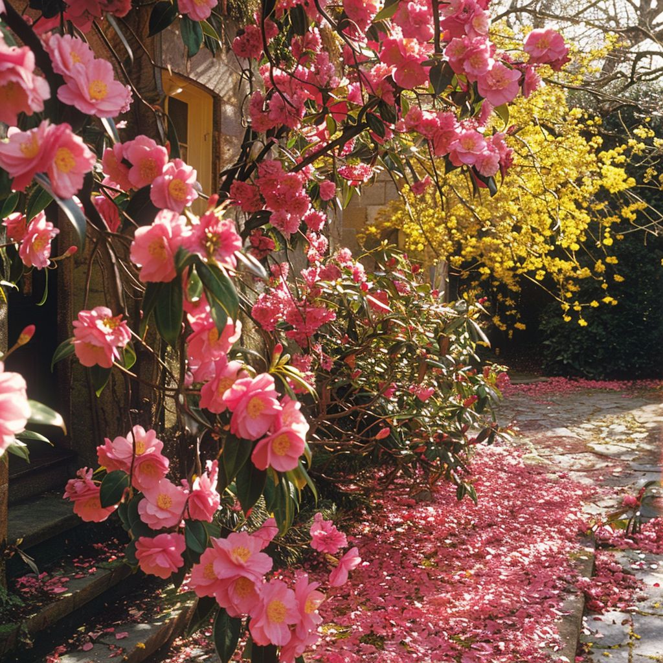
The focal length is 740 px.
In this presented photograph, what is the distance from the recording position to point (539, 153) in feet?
25.7

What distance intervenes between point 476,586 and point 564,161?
540 centimetres

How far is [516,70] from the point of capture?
201 cm

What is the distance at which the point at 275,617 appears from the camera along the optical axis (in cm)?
134

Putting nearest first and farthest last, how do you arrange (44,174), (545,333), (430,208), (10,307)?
(44,174) → (10,307) → (430,208) → (545,333)

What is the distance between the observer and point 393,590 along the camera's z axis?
11.9 feet

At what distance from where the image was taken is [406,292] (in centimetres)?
434

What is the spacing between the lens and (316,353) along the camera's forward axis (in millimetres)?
3770

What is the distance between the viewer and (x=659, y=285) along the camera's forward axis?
1062cm

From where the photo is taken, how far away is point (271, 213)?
2.74m

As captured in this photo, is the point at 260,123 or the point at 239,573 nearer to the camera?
the point at 239,573

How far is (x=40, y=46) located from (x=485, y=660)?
270 centimetres

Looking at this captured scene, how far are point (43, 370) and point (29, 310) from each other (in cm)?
34

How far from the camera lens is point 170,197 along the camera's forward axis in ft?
4.10

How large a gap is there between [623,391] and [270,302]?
847 centimetres

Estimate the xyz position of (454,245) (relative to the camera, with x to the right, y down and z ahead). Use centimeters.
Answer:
(158, -111, 954)

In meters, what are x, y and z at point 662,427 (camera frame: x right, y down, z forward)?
(3.44, 0.99, 7.71)

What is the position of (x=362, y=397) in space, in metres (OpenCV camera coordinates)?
(0.21, 0.45, 5.05)

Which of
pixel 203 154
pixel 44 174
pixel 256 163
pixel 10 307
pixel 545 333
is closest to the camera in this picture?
pixel 44 174

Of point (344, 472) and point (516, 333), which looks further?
point (516, 333)

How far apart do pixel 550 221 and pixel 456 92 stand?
6.42 meters

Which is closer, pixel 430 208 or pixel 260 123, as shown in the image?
pixel 260 123

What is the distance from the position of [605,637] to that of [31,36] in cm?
321
